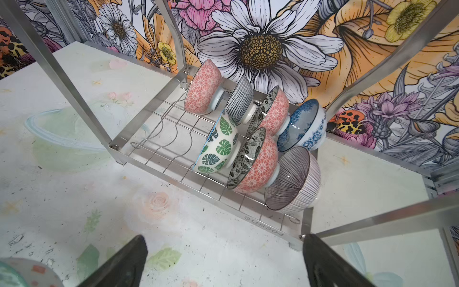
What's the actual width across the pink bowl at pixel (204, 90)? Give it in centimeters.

Around 6.6 cm.

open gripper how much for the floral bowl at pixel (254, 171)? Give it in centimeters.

Around 6.9 cm.

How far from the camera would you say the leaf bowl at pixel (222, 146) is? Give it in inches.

Around 9.6 in.

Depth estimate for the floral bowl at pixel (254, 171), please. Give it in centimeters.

Around 22.9 cm.

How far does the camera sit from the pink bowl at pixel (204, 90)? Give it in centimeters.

Around 31.5 cm.

